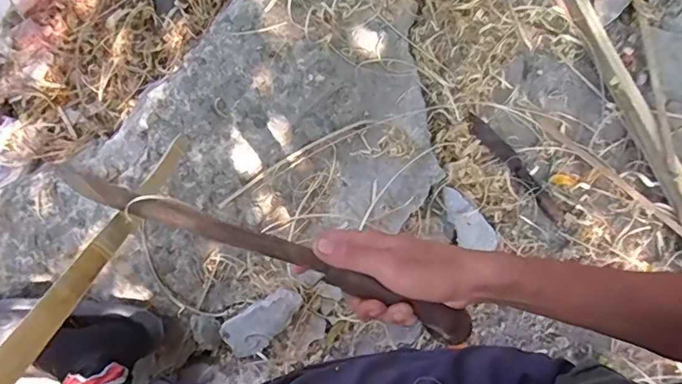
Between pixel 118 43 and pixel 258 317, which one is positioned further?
pixel 118 43

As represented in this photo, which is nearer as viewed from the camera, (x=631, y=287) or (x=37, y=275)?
(x=631, y=287)

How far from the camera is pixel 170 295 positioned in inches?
32.48

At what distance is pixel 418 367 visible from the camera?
1.883ft

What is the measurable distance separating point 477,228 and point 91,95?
2.715 feet

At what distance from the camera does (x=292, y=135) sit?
840 millimetres

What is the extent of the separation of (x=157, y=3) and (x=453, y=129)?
0.69 meters

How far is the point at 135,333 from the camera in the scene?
0.77 metres

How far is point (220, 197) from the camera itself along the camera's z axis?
82.4 cm

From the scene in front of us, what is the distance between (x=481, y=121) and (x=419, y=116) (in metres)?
0.12

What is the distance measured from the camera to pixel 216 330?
0.83m

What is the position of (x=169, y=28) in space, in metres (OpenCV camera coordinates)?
(-0.367, -0.351, 1.019)

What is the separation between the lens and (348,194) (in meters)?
0.84

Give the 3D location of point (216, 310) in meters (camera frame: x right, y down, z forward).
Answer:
(-0.219, 0.208, 0.849)

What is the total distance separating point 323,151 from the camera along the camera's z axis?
85.5cm

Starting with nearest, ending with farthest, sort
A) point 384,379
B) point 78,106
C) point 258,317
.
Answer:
point 384,379 → point 258,317 → point 78,106

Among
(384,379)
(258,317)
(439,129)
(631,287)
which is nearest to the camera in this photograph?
(631,287)

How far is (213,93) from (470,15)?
50.9cm

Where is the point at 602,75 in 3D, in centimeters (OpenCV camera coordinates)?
(49.9, -22.3, 92.3)

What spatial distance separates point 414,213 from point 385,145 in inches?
5.07

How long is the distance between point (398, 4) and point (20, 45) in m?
0.84

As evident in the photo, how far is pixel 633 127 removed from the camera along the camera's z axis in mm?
897

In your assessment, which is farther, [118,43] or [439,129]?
[118,43]
